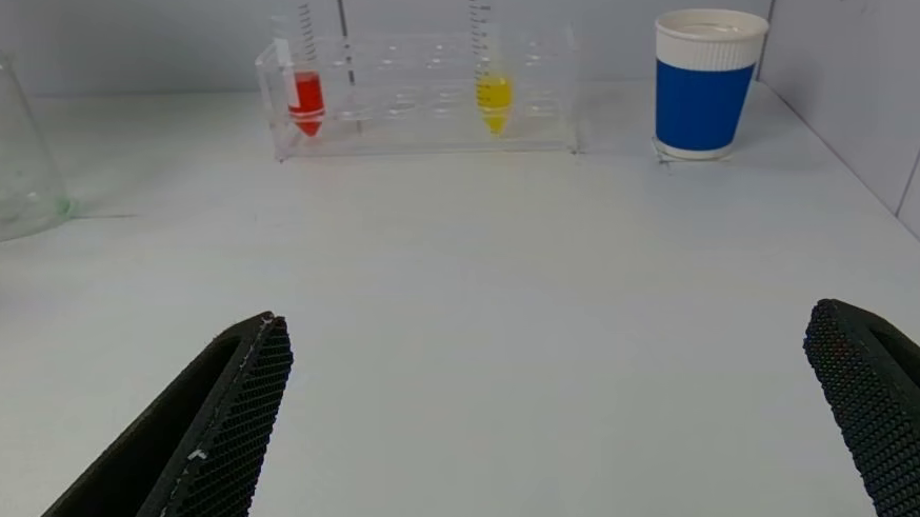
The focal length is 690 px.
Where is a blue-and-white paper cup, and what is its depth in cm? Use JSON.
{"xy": [707, 40], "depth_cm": 44.4}
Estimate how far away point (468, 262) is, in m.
0.404
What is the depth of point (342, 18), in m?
0.635
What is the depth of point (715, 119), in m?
0.480
